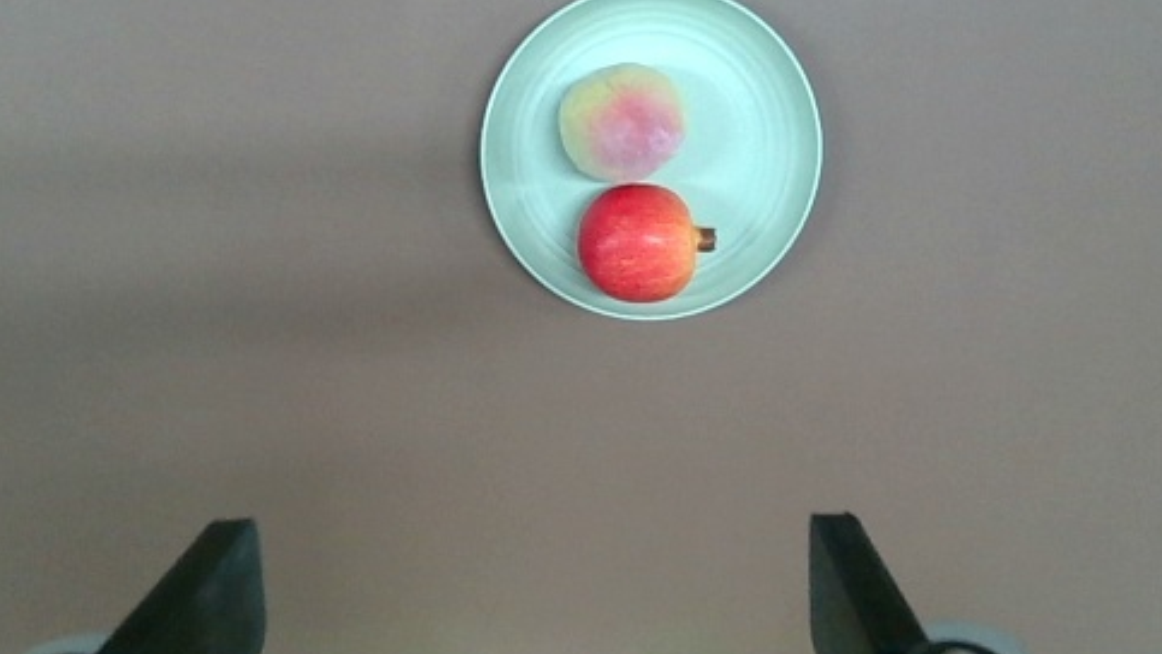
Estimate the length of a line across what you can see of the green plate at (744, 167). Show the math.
Physical size: about 22.4 cm
Edges: (482, 151), (821, 151)
Size in pixels = 821 - 482 = 339 px
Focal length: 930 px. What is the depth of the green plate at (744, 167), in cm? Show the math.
Depth = focal length * physical size / size in pixels = 930 * 22.4 / 339 = 61.5 cm
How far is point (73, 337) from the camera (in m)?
0.645
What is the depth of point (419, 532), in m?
0.682
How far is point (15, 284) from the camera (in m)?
0.636
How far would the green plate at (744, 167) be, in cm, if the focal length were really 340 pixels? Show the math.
Depth = focal length * physical size / size in pixels = 340 * 22.4 / 339 = 22.5 cm
